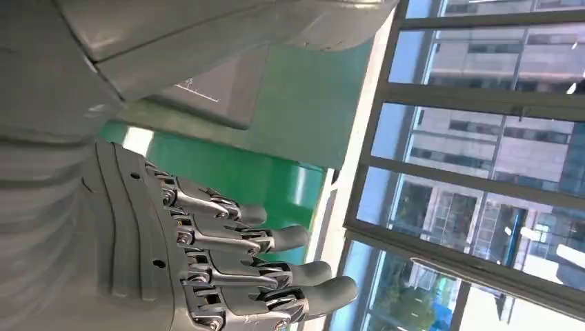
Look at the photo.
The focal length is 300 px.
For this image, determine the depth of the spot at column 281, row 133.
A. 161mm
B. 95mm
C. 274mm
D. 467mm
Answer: D
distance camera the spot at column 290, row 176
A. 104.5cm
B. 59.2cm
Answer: B
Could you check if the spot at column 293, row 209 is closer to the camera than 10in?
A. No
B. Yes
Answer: A
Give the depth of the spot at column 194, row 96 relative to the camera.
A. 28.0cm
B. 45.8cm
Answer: A
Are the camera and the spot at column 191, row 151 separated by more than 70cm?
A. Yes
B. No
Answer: B
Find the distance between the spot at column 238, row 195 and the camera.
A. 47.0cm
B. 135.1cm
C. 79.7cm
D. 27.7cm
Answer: A
